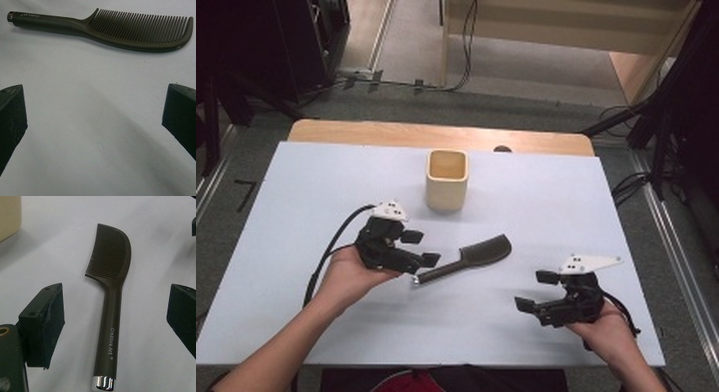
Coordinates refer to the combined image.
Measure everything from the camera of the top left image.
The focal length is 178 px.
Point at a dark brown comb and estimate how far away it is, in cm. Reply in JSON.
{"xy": [105, 27], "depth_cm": 19.4}
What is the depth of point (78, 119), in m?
0.16
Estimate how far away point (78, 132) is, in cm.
14.9
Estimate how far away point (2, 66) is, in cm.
21.7
